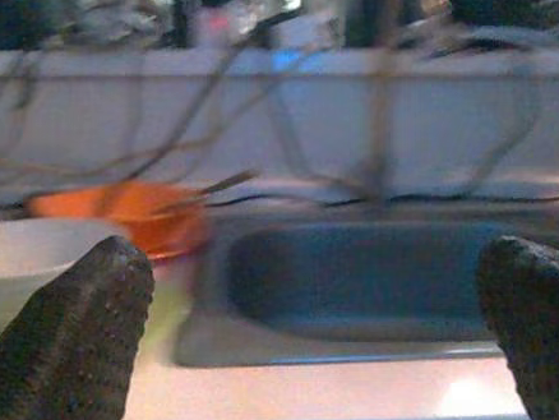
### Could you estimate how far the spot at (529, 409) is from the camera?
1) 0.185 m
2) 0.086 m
2

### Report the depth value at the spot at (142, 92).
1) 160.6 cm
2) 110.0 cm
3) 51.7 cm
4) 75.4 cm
4

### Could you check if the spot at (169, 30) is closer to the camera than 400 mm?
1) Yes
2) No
2

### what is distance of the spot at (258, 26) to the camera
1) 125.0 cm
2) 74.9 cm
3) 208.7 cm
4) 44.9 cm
2

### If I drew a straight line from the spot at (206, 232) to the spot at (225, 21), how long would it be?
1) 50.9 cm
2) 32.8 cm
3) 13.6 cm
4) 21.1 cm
2

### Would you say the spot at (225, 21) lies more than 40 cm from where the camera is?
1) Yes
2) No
1

